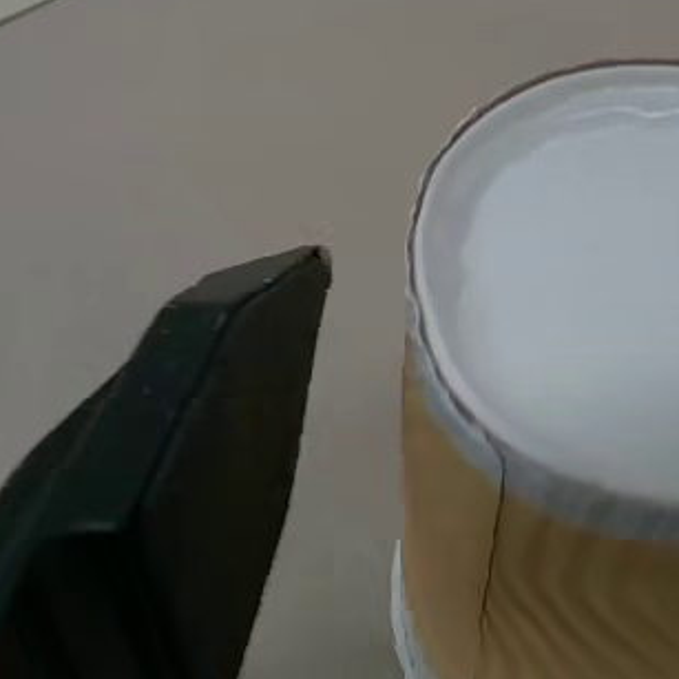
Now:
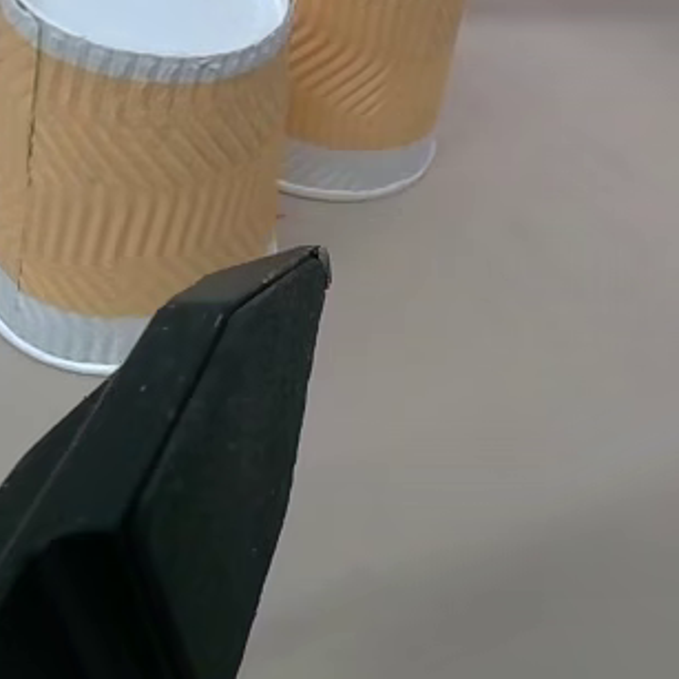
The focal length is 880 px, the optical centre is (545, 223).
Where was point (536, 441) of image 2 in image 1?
out of view
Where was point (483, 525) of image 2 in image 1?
out of view
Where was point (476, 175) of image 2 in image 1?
out of view
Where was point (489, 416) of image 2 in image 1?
out of view
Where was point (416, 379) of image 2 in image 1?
out of view
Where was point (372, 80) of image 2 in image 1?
out of view
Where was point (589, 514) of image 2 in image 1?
out of view
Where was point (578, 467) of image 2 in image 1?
out of view
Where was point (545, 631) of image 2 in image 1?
out of view
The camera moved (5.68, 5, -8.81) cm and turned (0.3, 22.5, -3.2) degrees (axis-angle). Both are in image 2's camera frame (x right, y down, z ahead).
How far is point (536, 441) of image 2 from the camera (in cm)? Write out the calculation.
In image 1: out of view, so can't triangulate
Estimated depth ≈ 22.3 cm
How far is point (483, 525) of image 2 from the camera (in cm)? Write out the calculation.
In image 1: out of view, so can't triangulate
Estimated depth ≈ 20.1 cm
